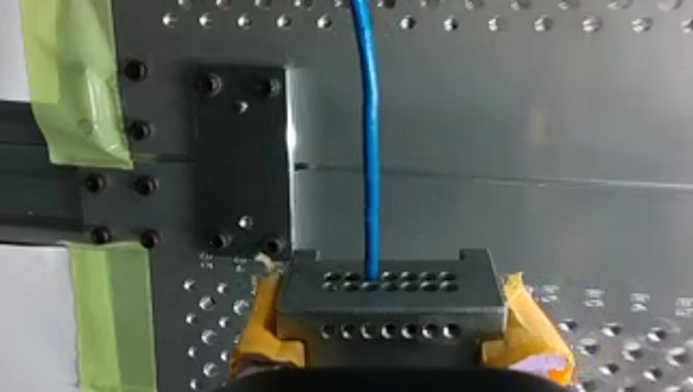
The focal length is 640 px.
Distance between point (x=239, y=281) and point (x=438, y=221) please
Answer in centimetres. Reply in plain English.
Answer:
From point (x=239, y=281) to point (x=438, y=221) it is 11.4 cm.
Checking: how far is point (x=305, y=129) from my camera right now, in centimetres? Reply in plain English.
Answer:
Relative to the camera, point (x=305, y=129) sits at a depth of 32.0 cm.
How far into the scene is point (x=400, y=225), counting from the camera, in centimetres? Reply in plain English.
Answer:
From the viewpoint of this photo, point (x=400, y=225) is 31.8 cm away.
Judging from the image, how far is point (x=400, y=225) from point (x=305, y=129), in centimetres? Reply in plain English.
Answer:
Point (x=305, y=129) lies at a distance from point (x=400, y=225) of about 6.7 cm.
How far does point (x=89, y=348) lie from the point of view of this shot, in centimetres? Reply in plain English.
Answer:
The camera is separated from point (x=89, y=348) by 38.6 cm.
